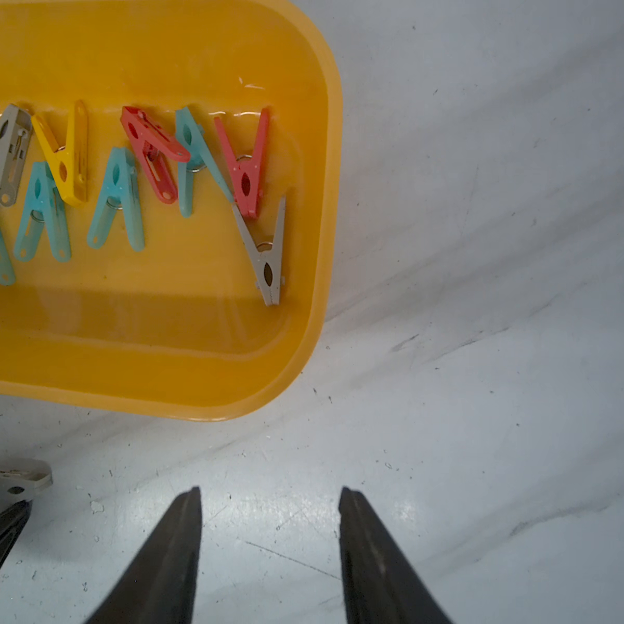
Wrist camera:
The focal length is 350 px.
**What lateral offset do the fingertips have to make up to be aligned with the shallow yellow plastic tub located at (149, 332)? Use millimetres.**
74 millimetres to the left

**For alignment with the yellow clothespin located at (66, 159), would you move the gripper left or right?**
Left

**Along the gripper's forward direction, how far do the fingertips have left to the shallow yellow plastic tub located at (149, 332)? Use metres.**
0.116 metres

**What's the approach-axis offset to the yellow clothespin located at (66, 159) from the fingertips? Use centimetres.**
14.6 centimetres

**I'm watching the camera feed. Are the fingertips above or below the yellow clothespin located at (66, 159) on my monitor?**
Below

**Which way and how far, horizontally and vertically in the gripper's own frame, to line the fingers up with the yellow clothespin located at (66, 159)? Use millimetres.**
117 millimetres to the left, 72 millimetres up

